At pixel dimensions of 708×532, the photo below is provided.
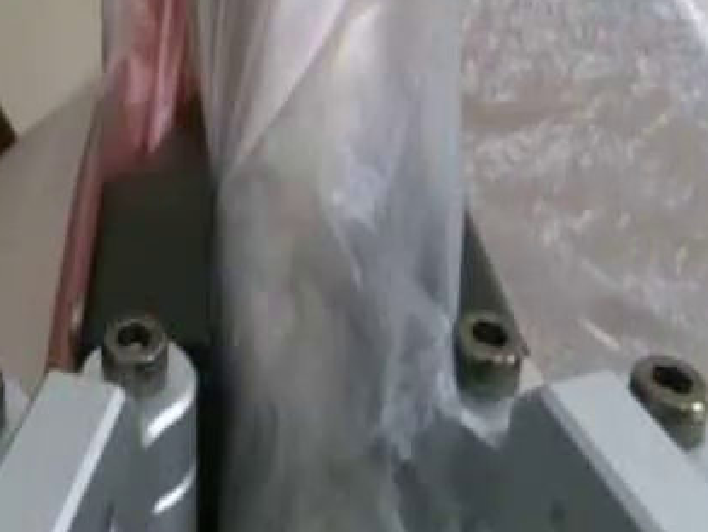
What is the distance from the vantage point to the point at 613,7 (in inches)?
6.23

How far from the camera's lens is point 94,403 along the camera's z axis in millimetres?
82

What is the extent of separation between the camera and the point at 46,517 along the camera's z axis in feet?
0.229

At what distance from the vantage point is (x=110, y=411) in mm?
81

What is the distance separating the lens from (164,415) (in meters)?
0.091
